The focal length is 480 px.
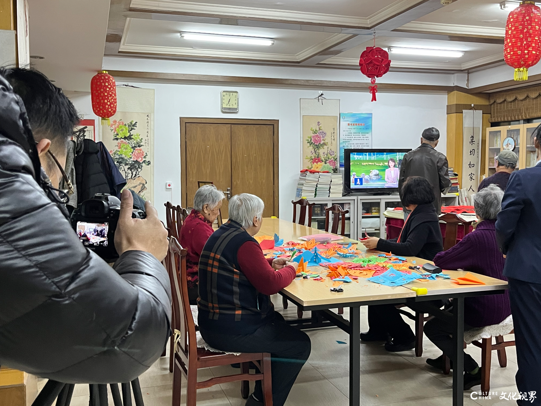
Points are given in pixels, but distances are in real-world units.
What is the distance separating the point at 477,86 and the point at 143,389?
23.9ft

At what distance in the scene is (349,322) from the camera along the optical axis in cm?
239

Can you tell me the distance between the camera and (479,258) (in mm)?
2709

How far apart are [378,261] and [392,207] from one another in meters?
5.09

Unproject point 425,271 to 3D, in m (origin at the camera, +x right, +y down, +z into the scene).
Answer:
(0.88, 0.39, 2.70)

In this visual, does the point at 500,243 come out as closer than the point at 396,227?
Yes

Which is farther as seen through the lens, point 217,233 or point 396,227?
point 396,227

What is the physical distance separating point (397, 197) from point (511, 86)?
2.46 meters

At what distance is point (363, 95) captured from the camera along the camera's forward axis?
7868 mm

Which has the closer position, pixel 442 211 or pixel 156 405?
pixel 156 405

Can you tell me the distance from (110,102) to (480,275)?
4054 millimetres

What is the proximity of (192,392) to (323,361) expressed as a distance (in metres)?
1.28

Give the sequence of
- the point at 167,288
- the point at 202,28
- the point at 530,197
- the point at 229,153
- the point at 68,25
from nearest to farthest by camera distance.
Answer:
1. the point at 167,288
2. the point at 530,197
3. the point at 68,25
4. the point at 202,28
5. the point at 229,153

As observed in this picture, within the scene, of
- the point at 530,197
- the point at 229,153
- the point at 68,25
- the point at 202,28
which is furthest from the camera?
the point at 229,153

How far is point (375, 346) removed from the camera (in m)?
3.55

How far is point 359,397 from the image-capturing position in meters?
2.36

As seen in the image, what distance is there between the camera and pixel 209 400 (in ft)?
9.09

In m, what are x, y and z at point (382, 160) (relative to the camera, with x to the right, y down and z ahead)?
(1.83, -0.70, 7.78)

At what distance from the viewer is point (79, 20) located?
3572mm

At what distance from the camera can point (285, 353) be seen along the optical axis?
7.82 ft

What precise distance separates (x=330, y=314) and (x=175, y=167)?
4.78 meters

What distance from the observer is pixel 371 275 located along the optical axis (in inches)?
104

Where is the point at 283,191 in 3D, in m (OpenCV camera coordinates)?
(0.21, -0.18, 7.53)
